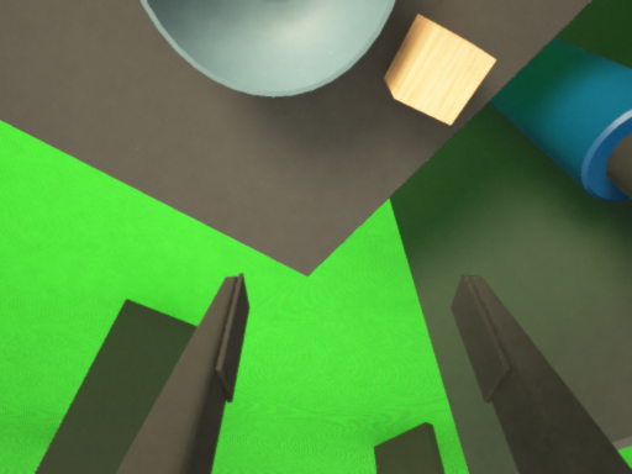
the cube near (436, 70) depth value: 0.7 feet
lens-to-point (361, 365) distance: 6.2 feet
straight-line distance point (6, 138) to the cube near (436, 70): 4.4 feet
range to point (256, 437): 8.1 feet
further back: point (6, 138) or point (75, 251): point (75, 251)
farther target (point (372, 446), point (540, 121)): point (372, 446)
